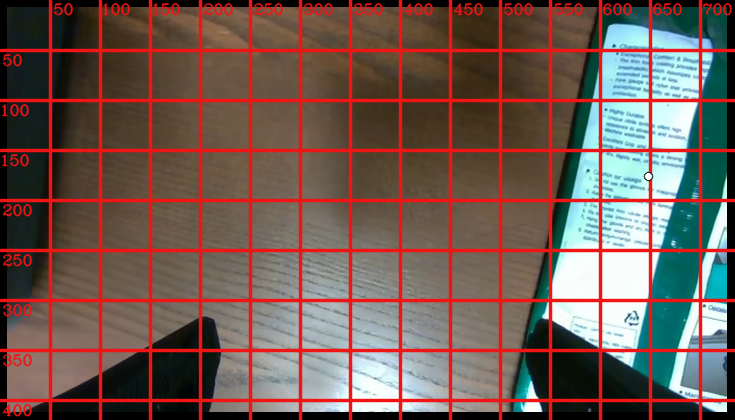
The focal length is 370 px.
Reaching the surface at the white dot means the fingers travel 145 millimetres right, 6 millimetres up and 106 millimetres forward.
